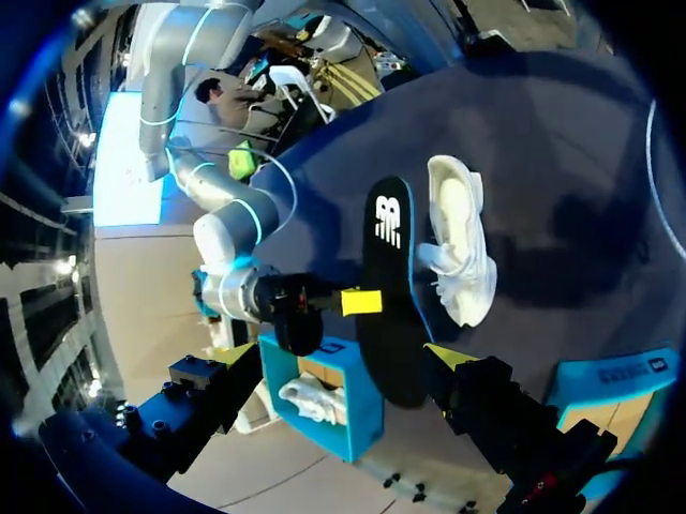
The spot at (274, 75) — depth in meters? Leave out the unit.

0.91

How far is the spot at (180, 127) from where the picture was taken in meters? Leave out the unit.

1.22

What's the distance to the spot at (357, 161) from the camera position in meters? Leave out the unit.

0.54

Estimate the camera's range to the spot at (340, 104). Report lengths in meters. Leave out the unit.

1.58

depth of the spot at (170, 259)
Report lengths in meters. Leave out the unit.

1.73

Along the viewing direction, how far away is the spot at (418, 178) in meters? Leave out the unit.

0.43

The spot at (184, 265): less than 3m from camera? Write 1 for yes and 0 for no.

1

